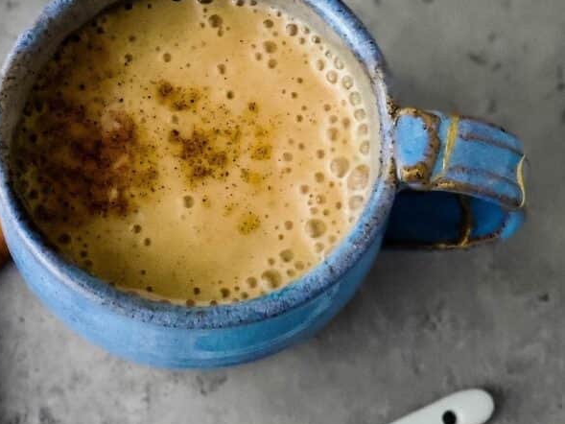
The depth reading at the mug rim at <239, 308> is 46 cm.
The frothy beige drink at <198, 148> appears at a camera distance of 49 cm.
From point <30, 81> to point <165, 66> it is 4 cm.
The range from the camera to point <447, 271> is 55 cm.
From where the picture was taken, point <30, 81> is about 49 cm away.
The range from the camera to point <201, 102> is 49 cm.
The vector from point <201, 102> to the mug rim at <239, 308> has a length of 6 cm.
